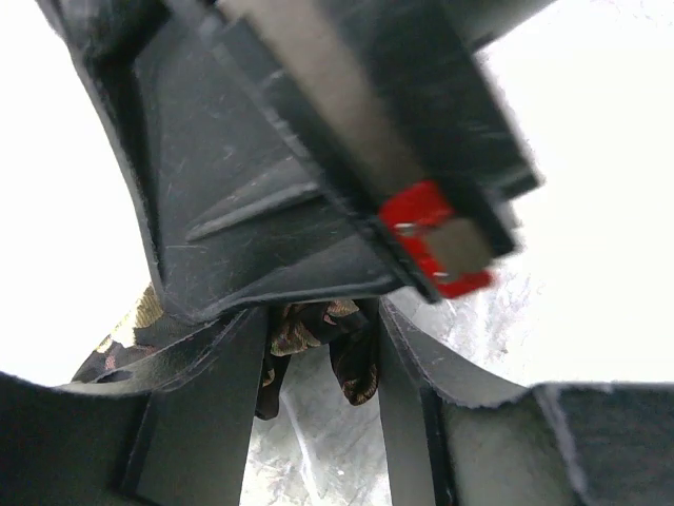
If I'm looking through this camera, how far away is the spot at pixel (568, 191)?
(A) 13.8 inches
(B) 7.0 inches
B
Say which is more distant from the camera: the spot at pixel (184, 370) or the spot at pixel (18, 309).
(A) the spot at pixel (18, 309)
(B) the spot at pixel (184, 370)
A
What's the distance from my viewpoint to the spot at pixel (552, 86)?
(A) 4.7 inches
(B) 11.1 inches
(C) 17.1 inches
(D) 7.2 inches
D
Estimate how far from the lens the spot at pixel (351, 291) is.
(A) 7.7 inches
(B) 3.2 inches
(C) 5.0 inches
B
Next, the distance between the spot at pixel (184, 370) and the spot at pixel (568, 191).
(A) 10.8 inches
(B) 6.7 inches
B
